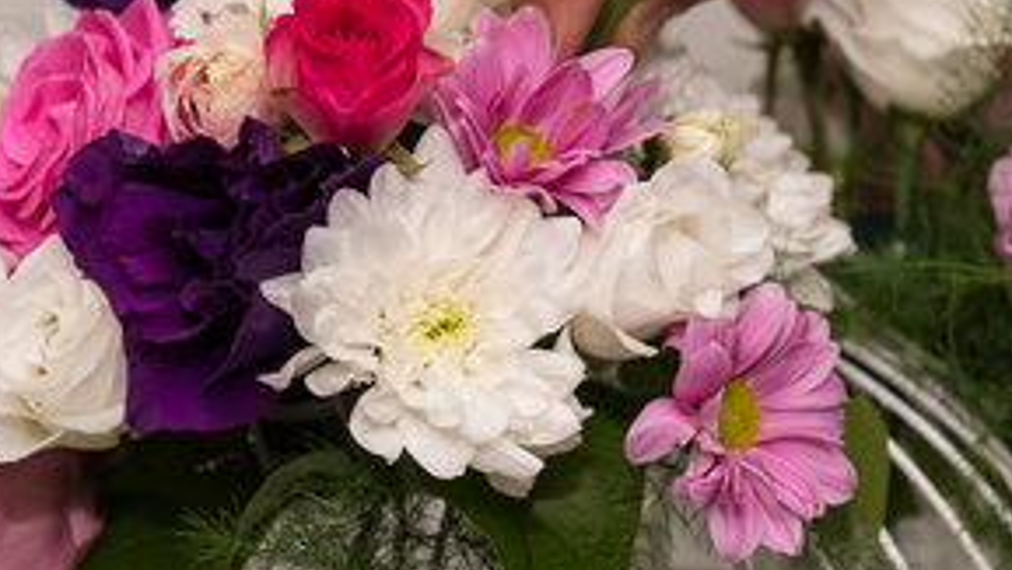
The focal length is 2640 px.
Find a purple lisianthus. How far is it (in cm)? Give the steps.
Position in the image: (197, 264)
Edges: (183, 428), (208, 138)
Size in the image = sqrt((208 - 183)^2 + (428 - 138)^2) = 291 px
Real size: about 5.2 cm
Depth = focal length * real size / size in the image = 2640 * 5.2 / 291 = 47.2 cm
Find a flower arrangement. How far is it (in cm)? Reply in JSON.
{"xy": [502, 312], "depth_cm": 47.3}
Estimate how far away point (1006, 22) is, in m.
0.577
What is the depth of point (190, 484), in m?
0.512
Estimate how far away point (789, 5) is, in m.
0.605
